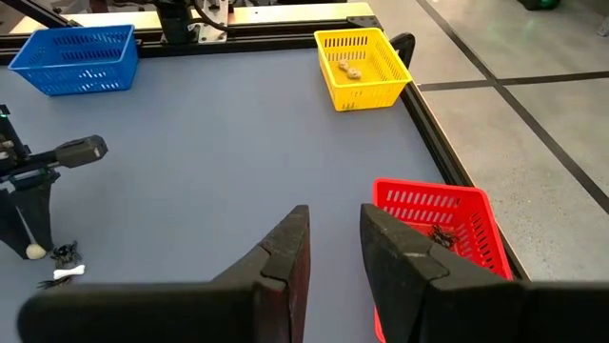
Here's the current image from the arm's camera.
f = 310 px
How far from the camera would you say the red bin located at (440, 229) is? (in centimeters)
33.5 cm
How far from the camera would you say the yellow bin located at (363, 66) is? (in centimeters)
53.9 cm
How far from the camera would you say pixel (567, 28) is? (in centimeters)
235.8 cm
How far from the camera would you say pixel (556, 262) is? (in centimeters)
114.4 cm
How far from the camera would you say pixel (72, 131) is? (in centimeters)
43.5 cm
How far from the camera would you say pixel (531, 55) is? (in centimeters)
209.2 cm
